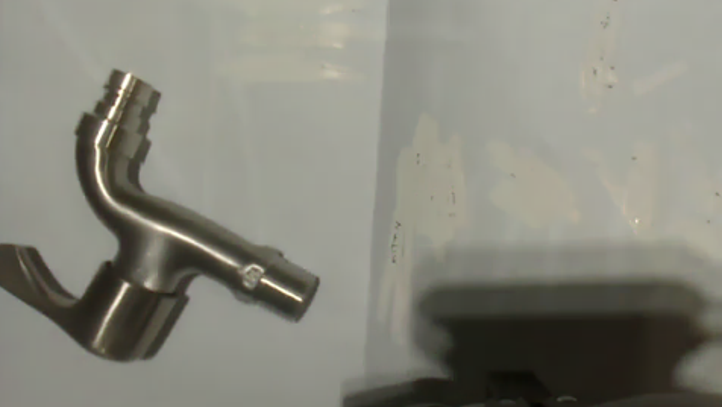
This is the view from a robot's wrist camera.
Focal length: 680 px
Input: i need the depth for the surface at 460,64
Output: 26.2 cm.
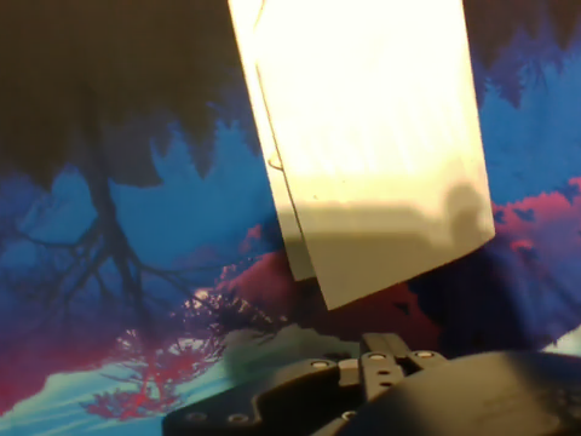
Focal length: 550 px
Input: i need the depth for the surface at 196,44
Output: 36.3 cm.
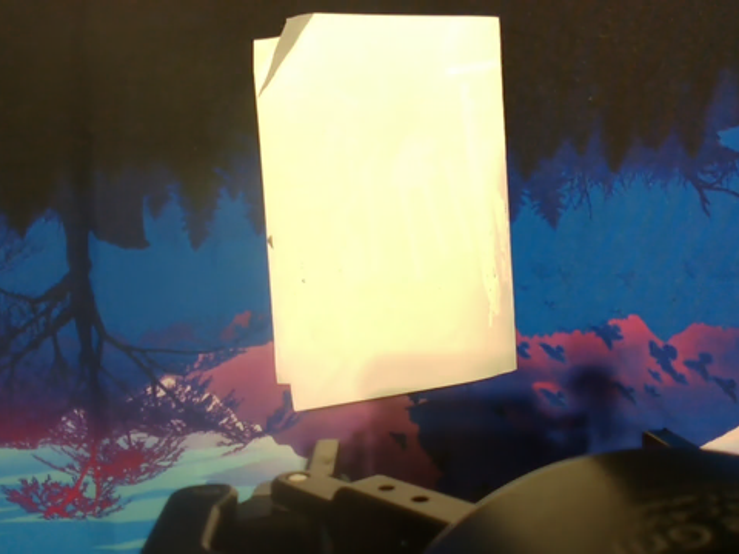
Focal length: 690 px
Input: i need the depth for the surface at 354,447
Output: 42.8 cm.
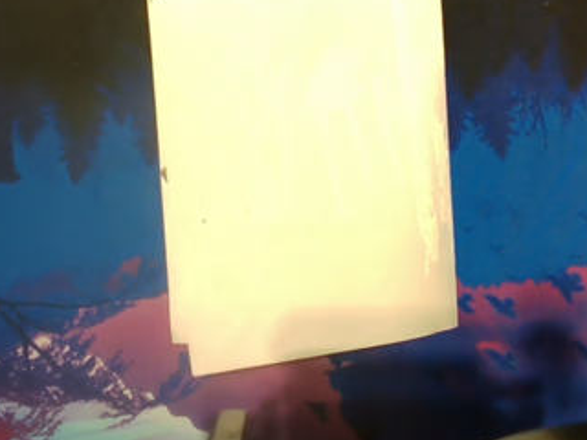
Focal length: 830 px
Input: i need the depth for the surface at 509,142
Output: 42.6 cm.
